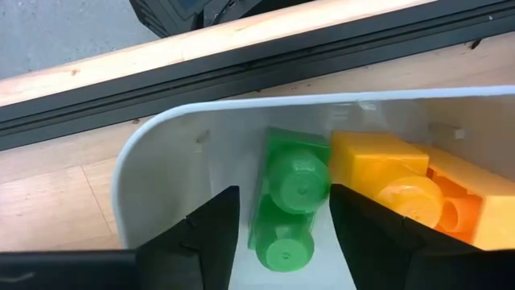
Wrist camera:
Measured from the fingertips, the green block at (289, 211) is 0.8 centimetres away.
Relative to my fingers, the yellow block at (385, 177) is on my right.
Looking through the wrist camera, the vertical separation between the gripper's forward line and the yellow block at (385, 177) is 1.3 centimetres up.
